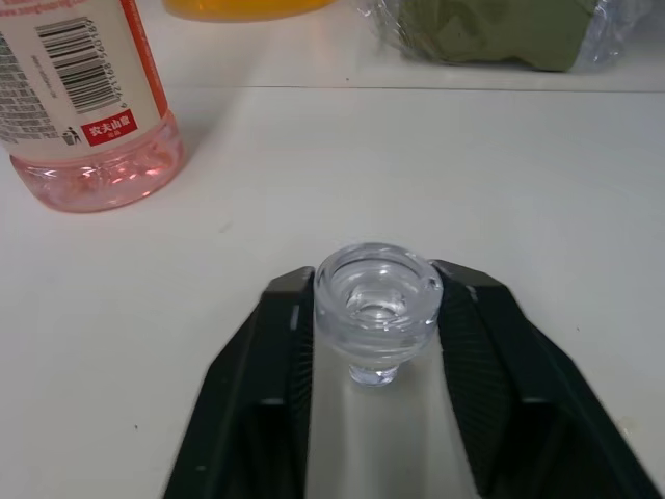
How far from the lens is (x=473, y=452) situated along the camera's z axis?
0.239ft

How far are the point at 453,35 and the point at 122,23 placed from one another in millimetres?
177

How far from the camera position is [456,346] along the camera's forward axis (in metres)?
0.082

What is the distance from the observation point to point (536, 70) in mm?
238

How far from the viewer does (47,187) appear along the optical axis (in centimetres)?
15.4

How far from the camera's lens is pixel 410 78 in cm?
23.3

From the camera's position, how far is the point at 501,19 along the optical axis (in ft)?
0.728

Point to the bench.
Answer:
[582,208]

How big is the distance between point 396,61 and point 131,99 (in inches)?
6.43

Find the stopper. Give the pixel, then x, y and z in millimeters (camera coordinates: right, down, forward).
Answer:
(376, 297), at (10, 12, 99)

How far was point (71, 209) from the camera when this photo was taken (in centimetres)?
15.8

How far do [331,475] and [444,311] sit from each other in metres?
0.043

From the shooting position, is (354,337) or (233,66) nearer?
(354,337)

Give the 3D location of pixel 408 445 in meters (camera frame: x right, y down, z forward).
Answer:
(0.017, 0.045, 0.092)

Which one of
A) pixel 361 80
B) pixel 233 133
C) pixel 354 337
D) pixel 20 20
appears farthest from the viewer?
pixel 361 80

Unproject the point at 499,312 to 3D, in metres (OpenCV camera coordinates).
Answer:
(0.029, 0.011, 0.071)

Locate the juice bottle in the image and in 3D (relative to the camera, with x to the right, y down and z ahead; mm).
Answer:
(88, 99), at (-82, -49, 136)

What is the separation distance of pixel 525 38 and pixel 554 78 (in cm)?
2.8

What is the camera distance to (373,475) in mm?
88

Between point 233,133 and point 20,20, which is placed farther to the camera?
point 233,133
